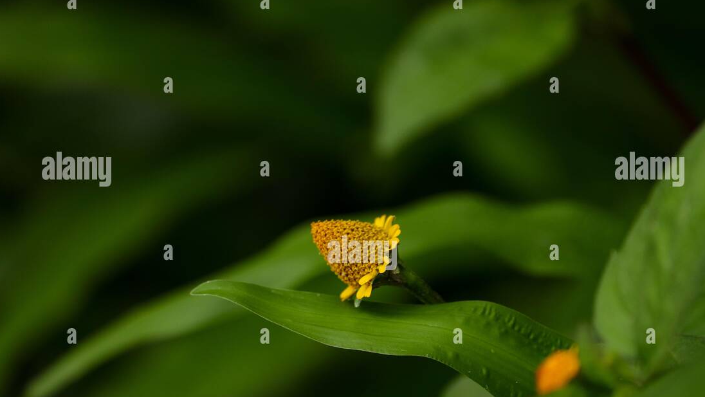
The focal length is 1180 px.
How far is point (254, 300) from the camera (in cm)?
17.0
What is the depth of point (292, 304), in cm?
17.3
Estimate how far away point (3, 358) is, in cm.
30.5
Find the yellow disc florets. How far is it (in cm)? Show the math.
Pixel: (356, 250)
Edges: (312, 241), (390, 254)
Size in the image = sqrt((390 - 312)^2 + (254 - 241)^2) = 79 px
Physical size ≈ 1.1 cm
Distance from the camera = focal length * physical size / size in the image = 1180 * 1.1 / 79 = 16.4 cm
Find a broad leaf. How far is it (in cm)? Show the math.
Pixel: (307, 265)
Edges: (27, 386), (612, 219)
Size in the image = sqrt((612 - 27)^2 + (386 - 219)^2) = 608 px
Physical size ≈ 11.4 cm
Distance from the camera = focal length * physical size / size in the image = 1180 * 11.4 / 608 = 22.1 cm
